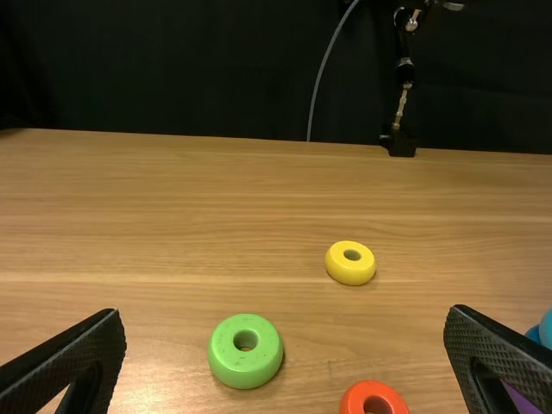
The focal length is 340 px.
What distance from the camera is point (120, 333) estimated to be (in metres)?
0.080

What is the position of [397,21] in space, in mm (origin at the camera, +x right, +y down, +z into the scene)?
(175, -272, 494)

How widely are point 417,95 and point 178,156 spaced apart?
497mm

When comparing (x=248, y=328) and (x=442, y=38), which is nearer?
(x=248, y=328)

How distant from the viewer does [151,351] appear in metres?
0.244

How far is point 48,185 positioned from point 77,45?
0.313 meters

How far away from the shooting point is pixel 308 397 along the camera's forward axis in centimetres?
22.4

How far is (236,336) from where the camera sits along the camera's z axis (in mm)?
240

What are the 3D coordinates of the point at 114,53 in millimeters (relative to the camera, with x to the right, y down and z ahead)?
(-294, -272, 597)

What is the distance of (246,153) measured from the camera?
0.552 meters

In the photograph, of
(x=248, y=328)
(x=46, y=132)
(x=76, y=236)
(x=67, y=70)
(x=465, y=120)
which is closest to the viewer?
(x=248, y=328)

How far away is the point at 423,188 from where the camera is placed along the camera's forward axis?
498mm

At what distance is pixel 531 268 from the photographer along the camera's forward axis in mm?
359

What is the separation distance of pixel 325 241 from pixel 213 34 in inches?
17.24

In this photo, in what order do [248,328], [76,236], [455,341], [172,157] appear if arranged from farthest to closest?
1. [172,157]
2. [76,236]
3. [248,328]
4. [455,341]

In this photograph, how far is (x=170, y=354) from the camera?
243mm

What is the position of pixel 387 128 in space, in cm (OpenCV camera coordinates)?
(20.2, -14.3, 62.5)

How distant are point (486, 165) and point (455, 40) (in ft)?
0.829

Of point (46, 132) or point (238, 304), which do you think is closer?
point (238, 304)

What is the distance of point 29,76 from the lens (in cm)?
61.2

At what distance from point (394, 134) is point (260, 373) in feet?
1.624

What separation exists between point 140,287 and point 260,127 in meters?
0.457

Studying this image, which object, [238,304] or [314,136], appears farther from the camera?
[314,136]
